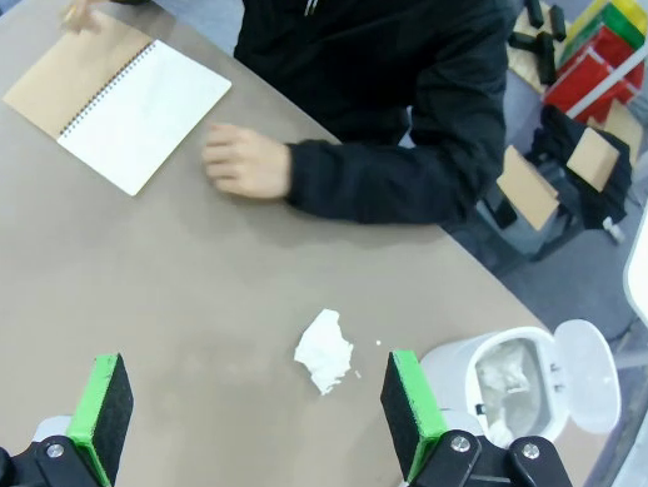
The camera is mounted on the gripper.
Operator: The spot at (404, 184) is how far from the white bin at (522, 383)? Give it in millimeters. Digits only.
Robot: 265
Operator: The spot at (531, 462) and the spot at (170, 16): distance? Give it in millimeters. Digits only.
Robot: 718
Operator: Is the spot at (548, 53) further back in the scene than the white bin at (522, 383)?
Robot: yes
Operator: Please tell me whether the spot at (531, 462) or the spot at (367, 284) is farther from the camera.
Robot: spot at (367, 284)
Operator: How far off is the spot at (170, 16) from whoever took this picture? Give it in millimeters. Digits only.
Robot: 613
